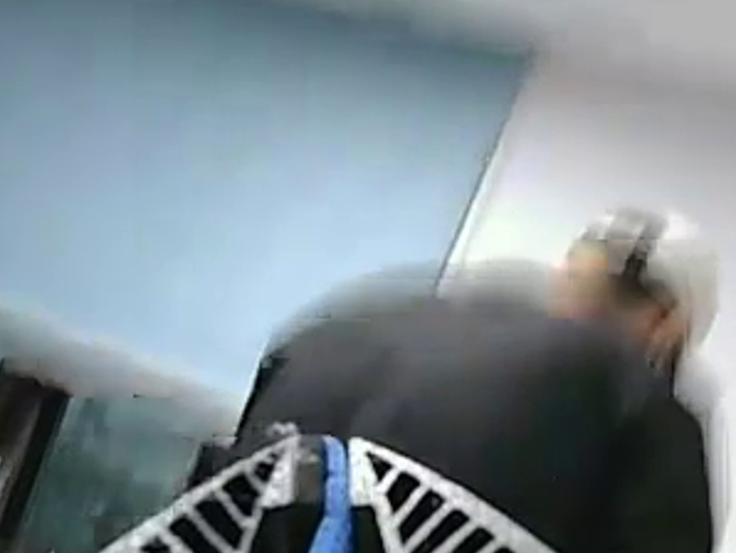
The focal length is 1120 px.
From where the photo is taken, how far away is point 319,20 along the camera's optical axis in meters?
2.87

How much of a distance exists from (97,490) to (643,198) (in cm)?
136.7

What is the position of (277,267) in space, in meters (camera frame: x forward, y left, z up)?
(2.615, 0.210, 0.020)

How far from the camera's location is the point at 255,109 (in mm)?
2802

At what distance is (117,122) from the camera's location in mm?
2865

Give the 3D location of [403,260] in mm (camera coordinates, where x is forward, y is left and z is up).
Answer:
(2558, -82, 37)

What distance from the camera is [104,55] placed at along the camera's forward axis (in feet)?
9.70

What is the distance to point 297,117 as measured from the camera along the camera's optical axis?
109.11 inches

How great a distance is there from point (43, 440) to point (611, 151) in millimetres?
1446

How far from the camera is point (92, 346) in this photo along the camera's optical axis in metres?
2.64

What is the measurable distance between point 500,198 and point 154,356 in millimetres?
869

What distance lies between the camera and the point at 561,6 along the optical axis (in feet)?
8.32

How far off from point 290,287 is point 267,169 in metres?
0.33

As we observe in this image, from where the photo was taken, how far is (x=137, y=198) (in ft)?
9.07

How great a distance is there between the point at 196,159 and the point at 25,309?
0.55m

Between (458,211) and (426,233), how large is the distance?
0.09 m

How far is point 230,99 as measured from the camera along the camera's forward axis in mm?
2829

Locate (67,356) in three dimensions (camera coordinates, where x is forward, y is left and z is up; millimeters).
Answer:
(2640, 703, -188)
